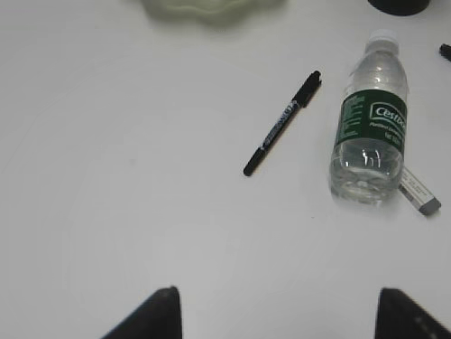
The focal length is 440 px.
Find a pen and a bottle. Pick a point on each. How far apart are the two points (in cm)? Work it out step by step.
Pen: at (300, 99), depth ≈ 43.9 cm
Bottle: at (367, 163), depth ≈ 35.5 cm
Difference across the image ≈ 8.4 cm
Depth difference = 43.9 − 35.5 = 8.4 cm
Distance = √(difference across the image² + depth difference²) = √(8.4² + 8.4²) = 11.9 cm
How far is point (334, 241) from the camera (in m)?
0.37
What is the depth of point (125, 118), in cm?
43.2
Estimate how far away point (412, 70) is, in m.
0.47
